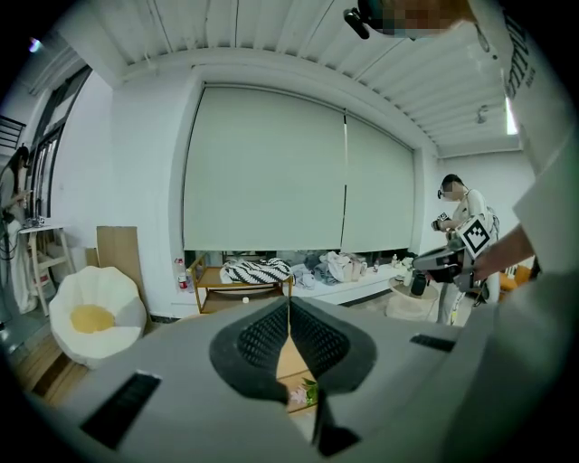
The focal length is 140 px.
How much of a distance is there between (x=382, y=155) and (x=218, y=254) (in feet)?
8.562

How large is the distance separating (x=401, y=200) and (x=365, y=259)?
122.9cm

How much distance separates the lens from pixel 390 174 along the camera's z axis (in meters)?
1.782

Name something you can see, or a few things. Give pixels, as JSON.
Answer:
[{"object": "drawer", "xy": [292, 362]}]

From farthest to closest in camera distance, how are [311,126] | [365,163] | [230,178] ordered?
1. [365,163]
2. [311,126]
3. [230,178]

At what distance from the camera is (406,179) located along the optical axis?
194.0 centimetres

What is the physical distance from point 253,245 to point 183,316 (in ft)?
3.404

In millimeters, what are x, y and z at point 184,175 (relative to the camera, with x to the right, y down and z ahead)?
(-1000, -532, 1057)

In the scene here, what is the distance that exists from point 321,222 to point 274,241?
1.854 feet

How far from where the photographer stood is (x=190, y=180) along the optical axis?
108.4cm

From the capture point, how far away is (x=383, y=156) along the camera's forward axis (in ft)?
5.582

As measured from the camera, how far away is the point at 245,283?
0.839 metres

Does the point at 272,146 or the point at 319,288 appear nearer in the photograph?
the point at 272,146

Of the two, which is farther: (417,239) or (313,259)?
(417,239)

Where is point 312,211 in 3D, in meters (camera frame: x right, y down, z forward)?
(0.247, -0.225, 1.459)

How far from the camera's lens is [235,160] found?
117.6cm

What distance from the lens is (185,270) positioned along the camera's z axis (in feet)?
3.600

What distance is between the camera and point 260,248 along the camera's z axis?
135.1cm
